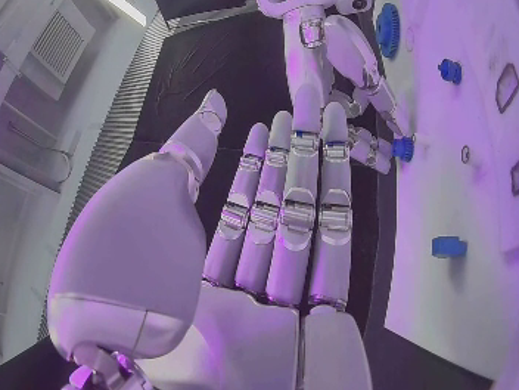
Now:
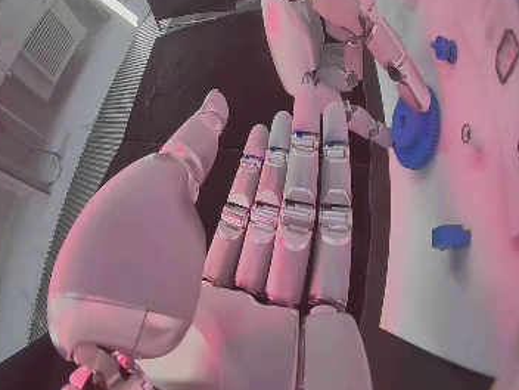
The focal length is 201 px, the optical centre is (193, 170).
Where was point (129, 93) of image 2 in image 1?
[138, 93]
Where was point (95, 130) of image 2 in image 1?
[104, 130]
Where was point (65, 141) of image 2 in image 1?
[75, 139]
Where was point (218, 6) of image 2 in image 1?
[227, 5]
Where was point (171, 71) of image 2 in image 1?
[181, 71]
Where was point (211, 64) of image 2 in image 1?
[220, 64]
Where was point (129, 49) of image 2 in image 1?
[137, 49]
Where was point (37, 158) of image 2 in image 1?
[47, 157]
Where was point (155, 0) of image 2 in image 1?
[164, 0]
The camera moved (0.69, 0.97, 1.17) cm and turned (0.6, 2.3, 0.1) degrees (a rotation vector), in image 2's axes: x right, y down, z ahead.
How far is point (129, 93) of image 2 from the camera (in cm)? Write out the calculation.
In image 1: (138, 93)
Lens distortion: too large to triangulate
Depth ≈ 146.4 cm
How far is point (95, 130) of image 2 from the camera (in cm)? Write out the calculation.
In image 1: (104, 130)
Lens distortion: too large to triangulate
Depth ≈ 158.4 cm
